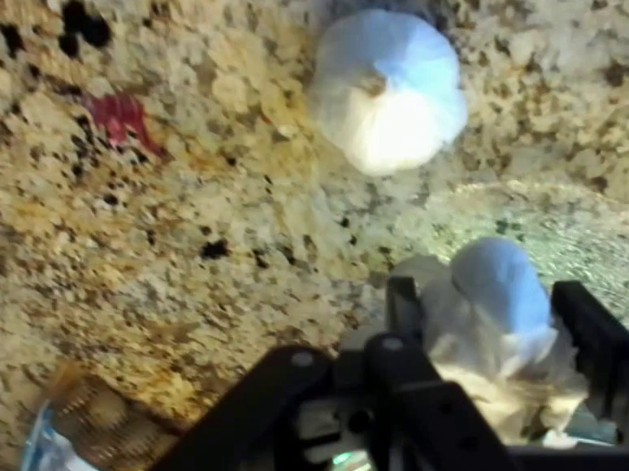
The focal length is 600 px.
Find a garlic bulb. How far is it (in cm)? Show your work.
Location: (386, 97)
Edges: (364, 11), (406, 168)
Size in pixels = √((406 − 364)² + (168 − 11)²) = 163 px
True size ≈ 6.0 cm
Distance from the camera = focal length × true size ÷ size in pixels = 600 × 6.0 ÷ 163 = 22.1 cm
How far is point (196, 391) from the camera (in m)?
0.383
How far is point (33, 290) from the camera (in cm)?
36.1
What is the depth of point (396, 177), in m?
0.274
